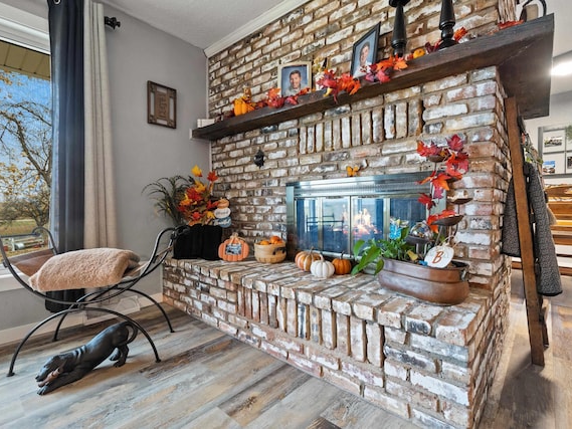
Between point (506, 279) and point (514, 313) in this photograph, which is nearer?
point (506, 279)

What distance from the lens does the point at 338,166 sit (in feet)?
6.69

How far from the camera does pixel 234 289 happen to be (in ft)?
6.28

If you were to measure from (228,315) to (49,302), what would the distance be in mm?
1261

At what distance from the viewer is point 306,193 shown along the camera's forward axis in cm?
225

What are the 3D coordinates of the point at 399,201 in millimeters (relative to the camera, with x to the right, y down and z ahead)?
(708, -81, 1772)

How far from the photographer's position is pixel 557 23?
2.51m

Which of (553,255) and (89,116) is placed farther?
(89,116)

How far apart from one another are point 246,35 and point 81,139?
171cm

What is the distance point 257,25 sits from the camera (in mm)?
2558

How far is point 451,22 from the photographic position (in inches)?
56.9

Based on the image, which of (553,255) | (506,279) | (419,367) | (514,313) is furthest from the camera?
(514,313)

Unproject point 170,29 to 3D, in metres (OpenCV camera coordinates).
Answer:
(-1.10, -1.76, 2.70)

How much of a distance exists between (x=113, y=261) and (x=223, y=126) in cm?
152

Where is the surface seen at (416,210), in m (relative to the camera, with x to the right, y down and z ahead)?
(0.79, -0.02, 1.71)

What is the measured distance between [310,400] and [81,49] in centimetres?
279

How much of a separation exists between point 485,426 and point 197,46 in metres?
3.66

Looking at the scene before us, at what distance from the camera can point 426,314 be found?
1154 millimetres

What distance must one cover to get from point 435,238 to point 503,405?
0.79 m

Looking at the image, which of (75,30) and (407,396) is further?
(75,30)

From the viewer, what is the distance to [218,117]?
107 inches

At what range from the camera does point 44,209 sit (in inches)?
85.5

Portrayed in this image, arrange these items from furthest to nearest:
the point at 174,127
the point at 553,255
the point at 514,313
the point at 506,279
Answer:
the point at 174,127 → the point at 514,313 → the point at 506,279 → the point at 553,255
